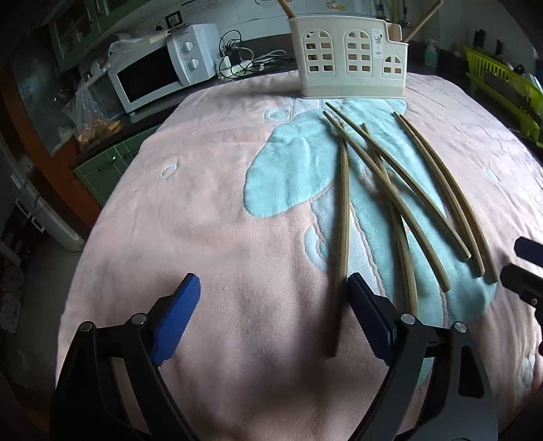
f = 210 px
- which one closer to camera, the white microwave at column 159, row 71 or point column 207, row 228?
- Point column 207, row 228 is closer.
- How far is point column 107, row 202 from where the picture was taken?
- The camera is 23.0 centimetres from point column 107, row 202.
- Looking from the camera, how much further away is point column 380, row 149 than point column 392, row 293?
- by 6.6 centimetres
